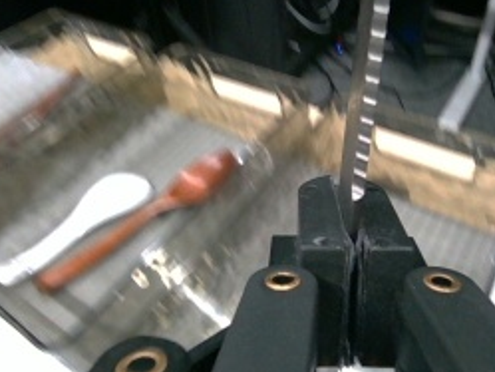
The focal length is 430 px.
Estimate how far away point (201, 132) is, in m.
0.44
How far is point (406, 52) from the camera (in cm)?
159.9
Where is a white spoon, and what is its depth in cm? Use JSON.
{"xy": [116, 193], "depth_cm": 36.8}
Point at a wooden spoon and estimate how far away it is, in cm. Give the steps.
Location: (199, 182)
Edge pixels: (40, 287), (235, 157)
Apparent size = sqrt((235 - 40)**2 + (287 - 157)**2) = 234 px
Physical size ~ 18.0 cm
Depth = focal length * physical size / apparent size = 430 * 18.0 / 234 = 33.1 cm
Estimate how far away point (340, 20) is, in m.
1.71
